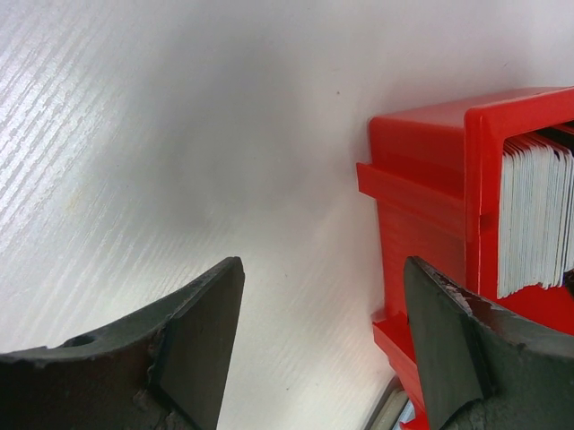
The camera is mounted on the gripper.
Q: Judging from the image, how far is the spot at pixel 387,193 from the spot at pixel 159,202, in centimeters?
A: 9.2 cm
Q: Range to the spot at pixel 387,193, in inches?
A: 6.3 in
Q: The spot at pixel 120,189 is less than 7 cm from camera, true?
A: No
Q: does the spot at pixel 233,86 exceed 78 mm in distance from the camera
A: Yes
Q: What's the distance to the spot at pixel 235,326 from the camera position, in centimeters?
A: 13.8 cm
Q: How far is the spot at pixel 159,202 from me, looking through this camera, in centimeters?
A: 15.8 cm
